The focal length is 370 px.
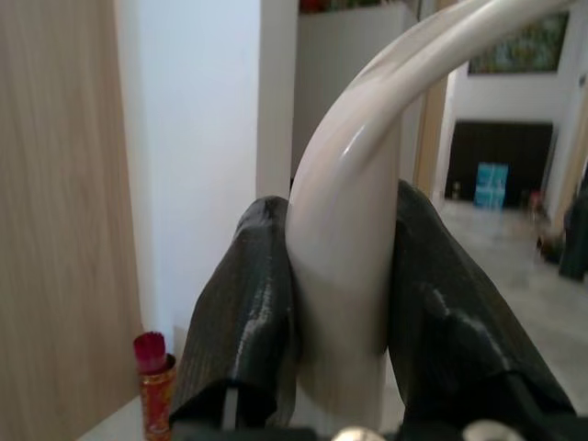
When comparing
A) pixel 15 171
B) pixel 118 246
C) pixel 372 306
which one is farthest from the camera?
pixel 118 246

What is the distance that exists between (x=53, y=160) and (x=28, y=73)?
7.16 inches

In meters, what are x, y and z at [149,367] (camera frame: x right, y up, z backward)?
(-0.360, -0.381, -0.921)

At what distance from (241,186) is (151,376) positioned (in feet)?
1.751

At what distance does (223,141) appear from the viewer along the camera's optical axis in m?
0.817

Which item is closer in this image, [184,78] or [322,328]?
[322,328]

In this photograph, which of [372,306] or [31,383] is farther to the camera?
[31,383]

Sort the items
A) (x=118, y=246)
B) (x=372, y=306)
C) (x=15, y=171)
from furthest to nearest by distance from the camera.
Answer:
1. (x=118, y=246)
2. (x=15, y=171)
3. (x=372, y=306)

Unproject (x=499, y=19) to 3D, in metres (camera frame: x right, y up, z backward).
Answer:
(0.047, 0.044, -0.084)

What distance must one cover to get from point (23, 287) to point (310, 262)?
96.6 cm

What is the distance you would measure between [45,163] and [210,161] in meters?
0.359

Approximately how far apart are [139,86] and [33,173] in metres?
0.309

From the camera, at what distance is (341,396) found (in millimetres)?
79

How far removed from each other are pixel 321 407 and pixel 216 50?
83.2 centimetres

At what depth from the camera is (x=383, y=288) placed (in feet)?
0.220

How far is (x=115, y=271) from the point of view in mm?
1003

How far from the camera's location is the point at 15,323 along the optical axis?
0.807 m

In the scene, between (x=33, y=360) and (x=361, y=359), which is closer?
(x=361, y=359)

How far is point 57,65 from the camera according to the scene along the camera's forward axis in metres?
0.811

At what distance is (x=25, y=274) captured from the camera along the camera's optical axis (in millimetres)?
809

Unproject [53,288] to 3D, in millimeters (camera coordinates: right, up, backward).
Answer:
(-560, -173, -863)

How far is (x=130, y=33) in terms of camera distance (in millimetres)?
889

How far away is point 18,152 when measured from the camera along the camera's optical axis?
0.775 meters
